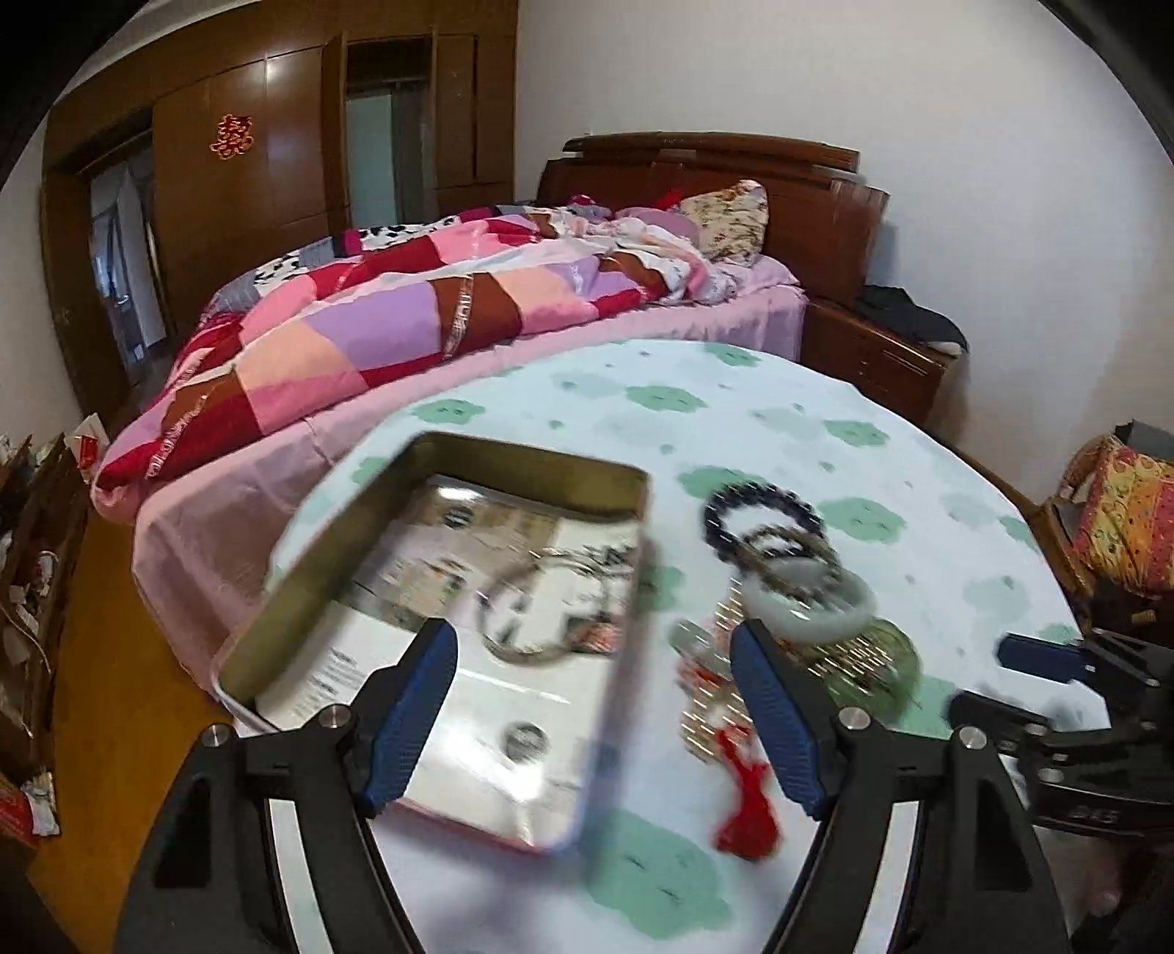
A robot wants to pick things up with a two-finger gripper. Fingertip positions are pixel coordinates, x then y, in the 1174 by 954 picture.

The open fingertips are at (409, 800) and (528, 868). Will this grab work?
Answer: No

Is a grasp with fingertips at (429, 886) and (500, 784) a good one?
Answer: Yes

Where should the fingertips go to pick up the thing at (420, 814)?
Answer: [[501, 805], [502, 886]]

